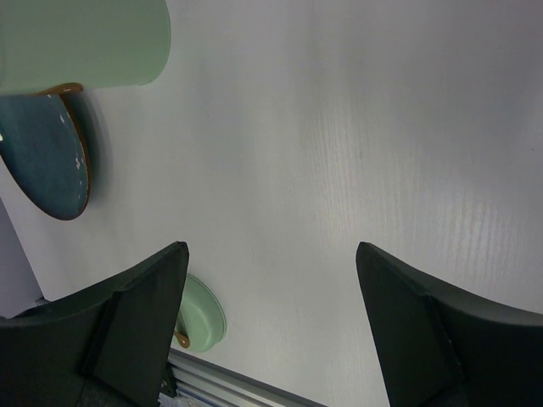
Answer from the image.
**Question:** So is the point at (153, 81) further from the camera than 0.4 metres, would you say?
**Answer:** no

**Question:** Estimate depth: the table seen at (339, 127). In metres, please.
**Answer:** approximately 0.248 metres

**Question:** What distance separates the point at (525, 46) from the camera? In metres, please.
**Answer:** approximately 0.180 metres

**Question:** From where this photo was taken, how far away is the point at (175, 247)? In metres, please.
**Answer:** approximately 0.137 metres

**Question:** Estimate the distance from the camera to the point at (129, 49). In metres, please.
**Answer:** approximately 0.266 metres

